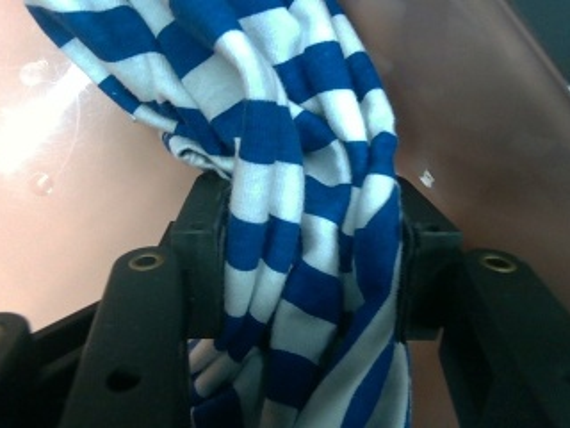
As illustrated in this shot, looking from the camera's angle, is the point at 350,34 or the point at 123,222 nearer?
the point at 350,34

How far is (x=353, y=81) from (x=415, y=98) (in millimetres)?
20

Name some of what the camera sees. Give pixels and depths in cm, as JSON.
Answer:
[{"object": "striped cloth", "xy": [312, 241], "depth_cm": 8.6}]

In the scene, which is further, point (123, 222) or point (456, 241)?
point (123, 222)

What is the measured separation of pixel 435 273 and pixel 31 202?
5.14 inches

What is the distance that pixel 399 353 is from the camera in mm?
88

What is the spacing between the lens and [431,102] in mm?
100

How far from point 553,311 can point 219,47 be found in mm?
76

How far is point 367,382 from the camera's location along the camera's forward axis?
82 mm

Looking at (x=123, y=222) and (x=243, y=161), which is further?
(x=123, y=222)

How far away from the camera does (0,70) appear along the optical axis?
12.3 centimetres

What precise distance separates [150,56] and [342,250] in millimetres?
62

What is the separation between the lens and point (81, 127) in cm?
12.8

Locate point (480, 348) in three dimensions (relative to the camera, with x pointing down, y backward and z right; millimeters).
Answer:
(22, -64, 32)

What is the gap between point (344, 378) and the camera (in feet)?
0.268

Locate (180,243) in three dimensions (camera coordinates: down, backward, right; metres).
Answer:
(0.006, -0.077, -0.021)

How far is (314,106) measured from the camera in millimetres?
87

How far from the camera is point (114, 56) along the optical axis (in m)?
0.087
